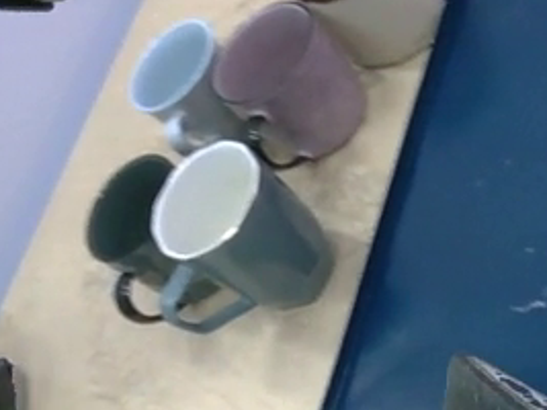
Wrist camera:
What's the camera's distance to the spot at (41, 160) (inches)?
Somewhere near 33.8 inches.
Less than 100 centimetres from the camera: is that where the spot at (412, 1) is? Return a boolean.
true
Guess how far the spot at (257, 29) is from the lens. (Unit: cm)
Depth: 61.1 centimetres.
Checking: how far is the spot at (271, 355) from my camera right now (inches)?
Maybe 22.1 inches.
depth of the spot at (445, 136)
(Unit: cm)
56.9 centimetres or so.
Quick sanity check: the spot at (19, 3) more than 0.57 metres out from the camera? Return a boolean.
false
